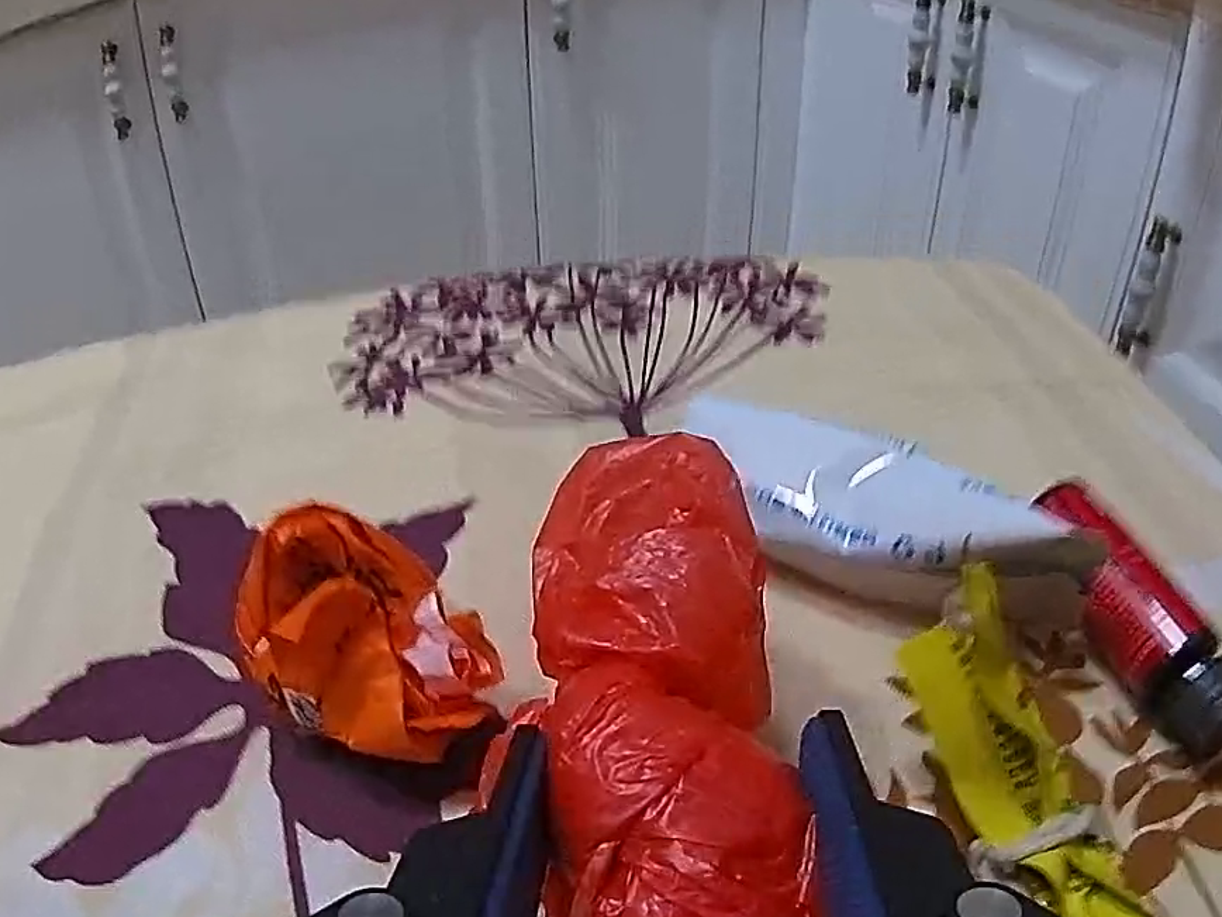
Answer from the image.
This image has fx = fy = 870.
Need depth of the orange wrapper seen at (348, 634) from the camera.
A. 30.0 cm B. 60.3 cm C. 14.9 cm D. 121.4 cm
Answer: C.
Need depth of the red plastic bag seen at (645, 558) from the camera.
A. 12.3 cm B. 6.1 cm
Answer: A.
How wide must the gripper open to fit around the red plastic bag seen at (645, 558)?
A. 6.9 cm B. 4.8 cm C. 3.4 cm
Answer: C.
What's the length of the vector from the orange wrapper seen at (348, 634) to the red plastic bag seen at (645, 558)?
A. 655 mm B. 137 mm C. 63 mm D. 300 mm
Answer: C.
